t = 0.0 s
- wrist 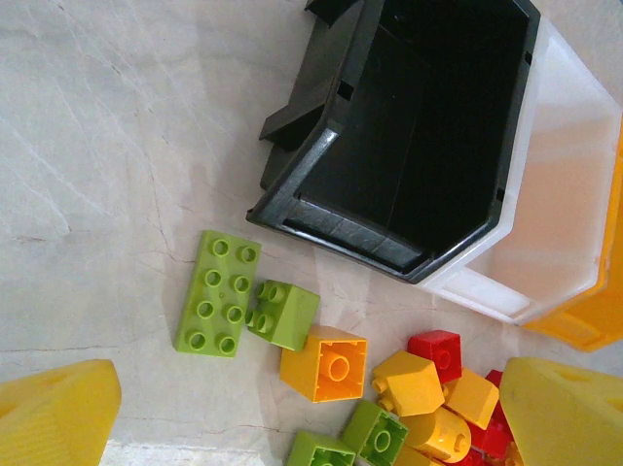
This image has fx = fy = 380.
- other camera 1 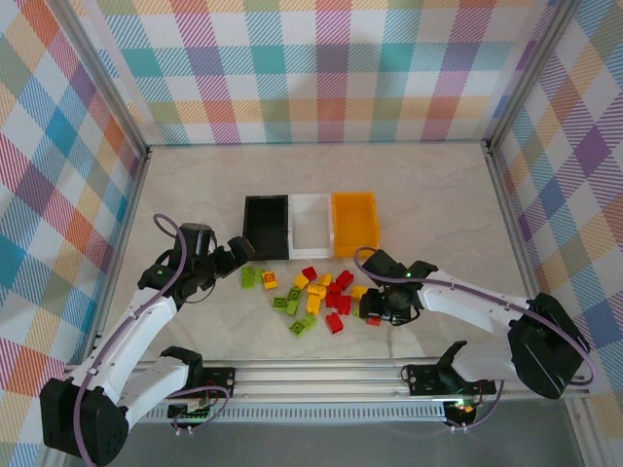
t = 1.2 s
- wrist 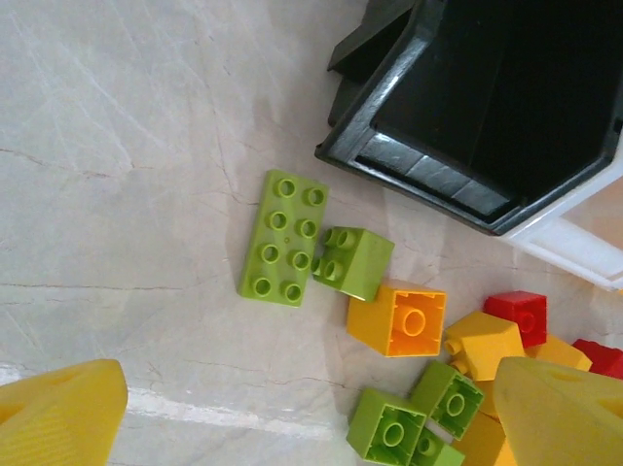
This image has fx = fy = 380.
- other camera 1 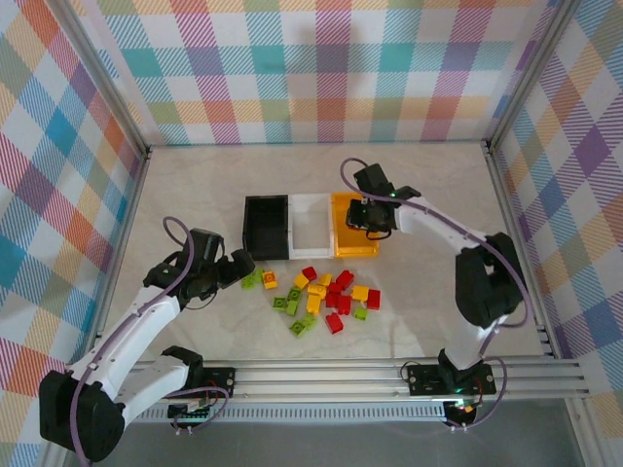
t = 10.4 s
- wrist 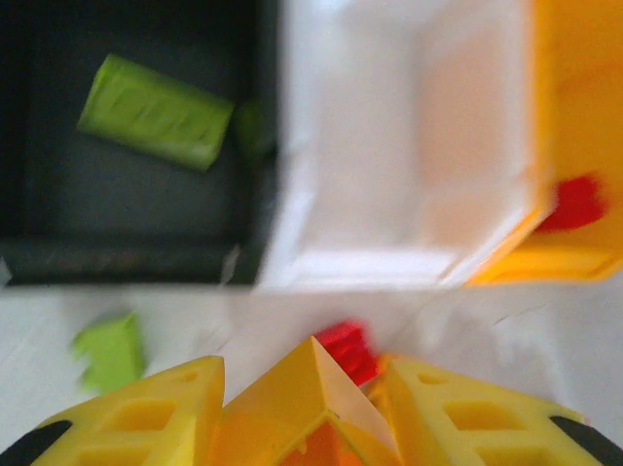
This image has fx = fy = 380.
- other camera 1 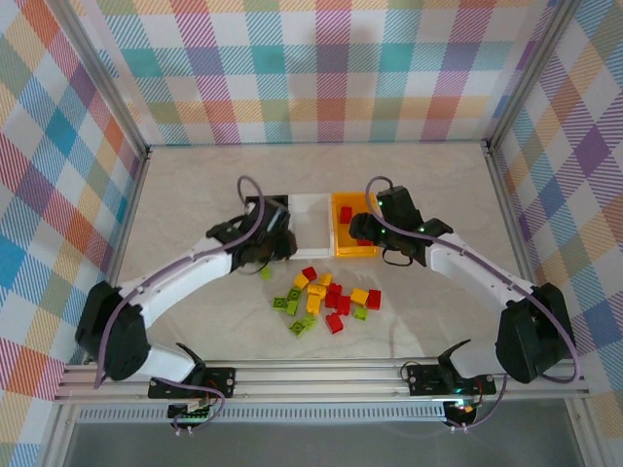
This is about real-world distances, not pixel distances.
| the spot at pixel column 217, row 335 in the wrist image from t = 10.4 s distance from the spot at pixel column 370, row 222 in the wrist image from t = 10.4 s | 11.3 centimeters |
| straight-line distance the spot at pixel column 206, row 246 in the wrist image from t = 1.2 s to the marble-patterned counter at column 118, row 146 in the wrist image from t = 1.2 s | 5.8 centimeters |
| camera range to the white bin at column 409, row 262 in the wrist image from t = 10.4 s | 20.1 centimeters |
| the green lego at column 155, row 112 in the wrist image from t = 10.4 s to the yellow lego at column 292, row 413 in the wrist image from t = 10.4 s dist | 16.5 centimeters |
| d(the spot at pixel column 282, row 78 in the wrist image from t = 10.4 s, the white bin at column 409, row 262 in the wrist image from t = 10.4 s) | 11.3 centimeters |
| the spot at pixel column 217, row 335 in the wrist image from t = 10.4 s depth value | 21.0 centimeters |
